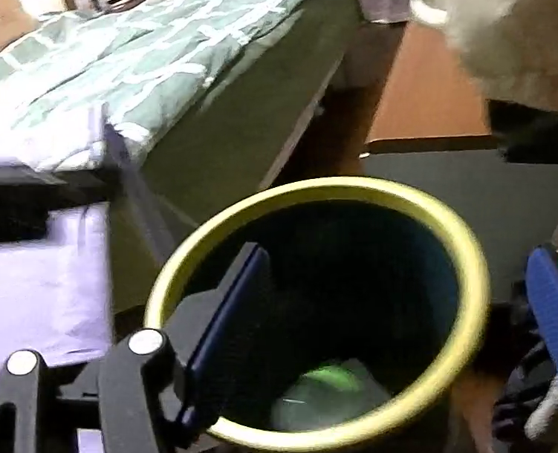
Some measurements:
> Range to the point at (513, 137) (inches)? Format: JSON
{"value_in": 15.2}
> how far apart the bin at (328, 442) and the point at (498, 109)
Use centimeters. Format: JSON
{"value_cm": 33.6}
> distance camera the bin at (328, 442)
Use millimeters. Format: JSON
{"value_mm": 214}
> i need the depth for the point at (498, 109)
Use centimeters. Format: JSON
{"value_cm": 38.7}
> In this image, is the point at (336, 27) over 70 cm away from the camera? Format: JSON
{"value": true}
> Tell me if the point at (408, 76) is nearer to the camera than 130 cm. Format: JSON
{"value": true}
